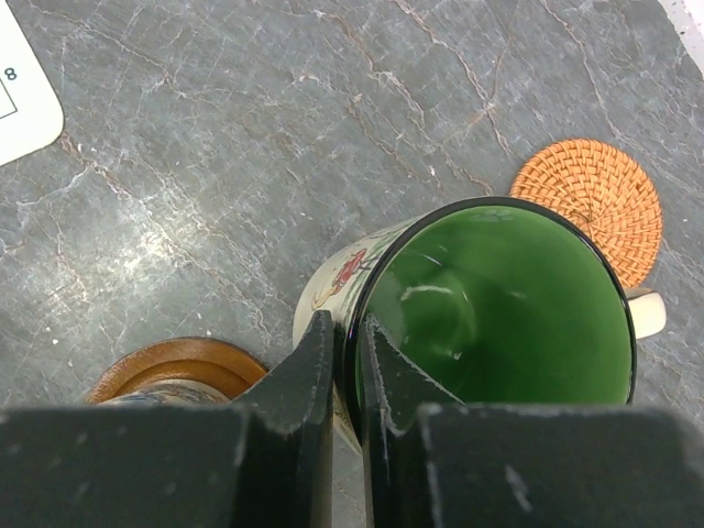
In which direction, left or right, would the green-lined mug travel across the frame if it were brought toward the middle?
Left.
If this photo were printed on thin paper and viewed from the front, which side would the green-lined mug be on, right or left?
Right.
